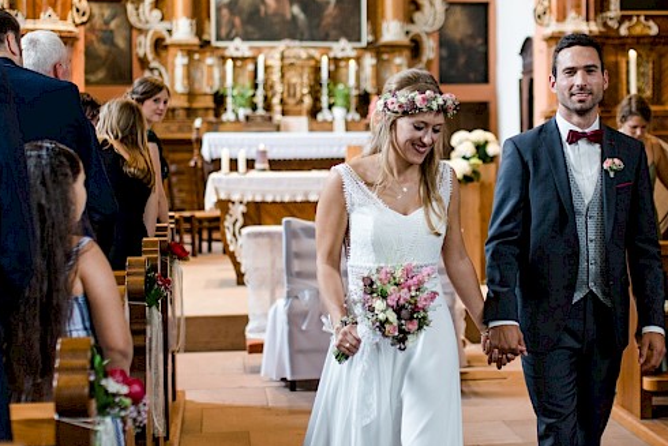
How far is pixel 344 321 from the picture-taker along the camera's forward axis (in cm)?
436

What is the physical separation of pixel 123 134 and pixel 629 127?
3.45 meters

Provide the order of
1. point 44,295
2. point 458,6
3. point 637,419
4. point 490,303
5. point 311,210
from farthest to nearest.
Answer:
1. point 458,6
2. point 311,210
3. point 637,419
4. point 490,303
5. point 44,295

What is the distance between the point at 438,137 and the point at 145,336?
1.34 m

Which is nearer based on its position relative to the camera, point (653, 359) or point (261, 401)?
point (653, 359)

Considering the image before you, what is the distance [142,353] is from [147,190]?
1.88 metres

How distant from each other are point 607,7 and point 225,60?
668 cm

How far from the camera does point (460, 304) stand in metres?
8.70

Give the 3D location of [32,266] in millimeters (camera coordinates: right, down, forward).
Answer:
(-597, 85, 2563)

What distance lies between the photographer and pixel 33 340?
3.18 metres

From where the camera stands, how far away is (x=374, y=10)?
60.1 ft

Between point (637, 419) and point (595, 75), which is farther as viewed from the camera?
point (637, 419)

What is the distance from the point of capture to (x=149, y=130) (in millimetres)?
6917

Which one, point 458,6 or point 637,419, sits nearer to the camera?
point 637,419

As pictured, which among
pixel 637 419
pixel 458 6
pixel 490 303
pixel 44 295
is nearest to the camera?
pixel 44 295

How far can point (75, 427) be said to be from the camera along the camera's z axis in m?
2.61

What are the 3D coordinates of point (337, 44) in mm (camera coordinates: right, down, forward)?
(49, -2553, 18113)

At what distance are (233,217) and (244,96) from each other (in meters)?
5.95

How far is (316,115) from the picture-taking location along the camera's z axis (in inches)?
702

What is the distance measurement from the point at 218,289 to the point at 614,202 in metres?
7.74

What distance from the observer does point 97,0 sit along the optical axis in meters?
17.7

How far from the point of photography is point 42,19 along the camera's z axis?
12.5 metres

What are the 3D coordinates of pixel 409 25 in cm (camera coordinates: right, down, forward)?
(110, -288, 1839)
